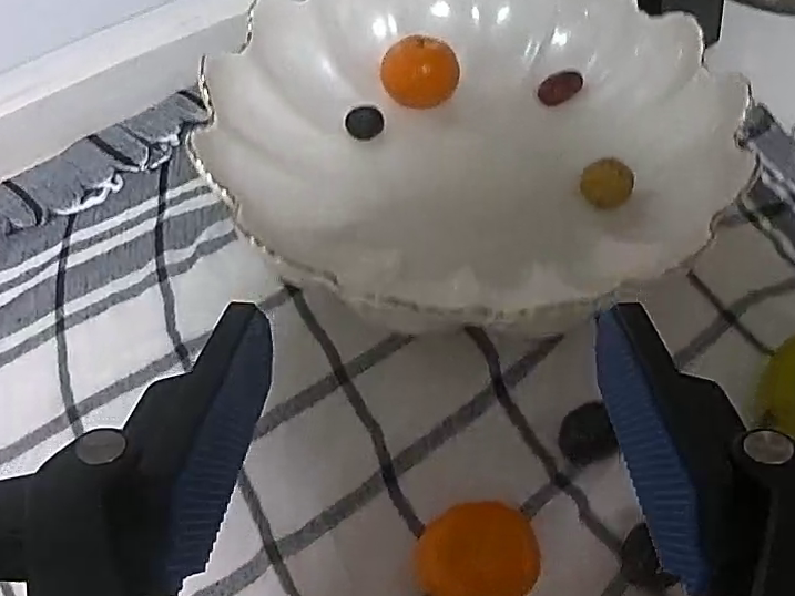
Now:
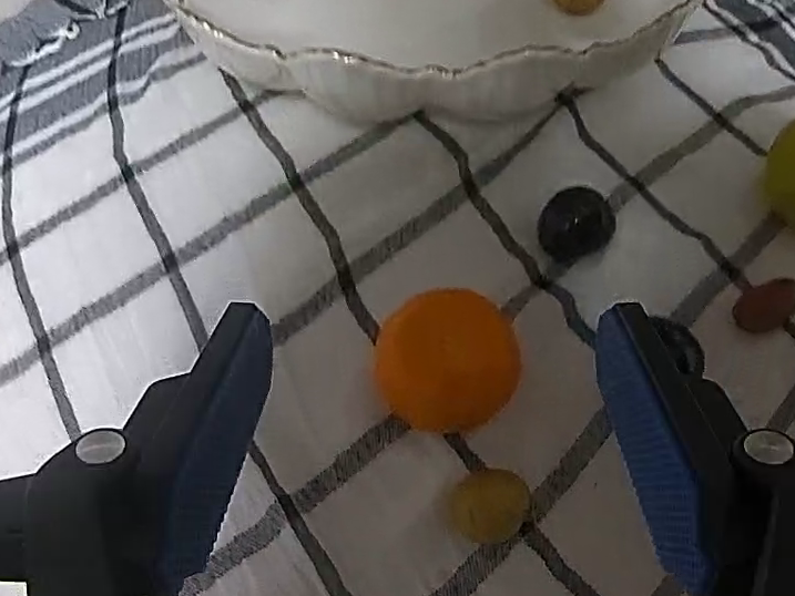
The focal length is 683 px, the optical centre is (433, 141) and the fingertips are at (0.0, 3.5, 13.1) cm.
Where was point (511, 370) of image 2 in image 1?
[532, 567]
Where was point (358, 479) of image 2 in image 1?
out of view
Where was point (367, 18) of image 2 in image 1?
[406, 205]
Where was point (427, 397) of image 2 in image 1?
[460, 593]
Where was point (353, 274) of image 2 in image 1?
[395, 468]
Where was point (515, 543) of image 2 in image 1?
out of view
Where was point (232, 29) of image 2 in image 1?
[277, 218]
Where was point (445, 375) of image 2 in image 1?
[476, 576]
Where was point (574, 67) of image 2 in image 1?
[599, 282]
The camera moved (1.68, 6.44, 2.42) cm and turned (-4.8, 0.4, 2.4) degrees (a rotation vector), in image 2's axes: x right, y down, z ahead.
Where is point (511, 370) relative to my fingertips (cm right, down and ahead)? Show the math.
Match in image 1: (532, 567)
Lens distortion: too large to triangulate
Estimated depth ≈ 19.3 cm
Right of the camera ≈ 2.3 cm
Down from the camera ≈ 6.8 cm
From the fingertips = (right, down, depth) - fingertips = (2.3, 6.8, 19.3) - (0.0, 3.5, 13.1) = (2.3, 3.3, 6.2) cm
Between the fingers? no
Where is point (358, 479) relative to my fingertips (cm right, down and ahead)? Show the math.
Match in image 1: out of view, so can't triangulate
Estimated depth ≈ 19.1 cm
Right of the camera ≈ -2.3 cm
Down from the camera ≈ 10.4 cm
From the fingertips = (right, down, depth) - fingertips = (-2.3, 10.4, 19.1) - (0.0, 3.5, 13.1) = (-2.3, 6.9, 6.0) cm
Between the fingers? no
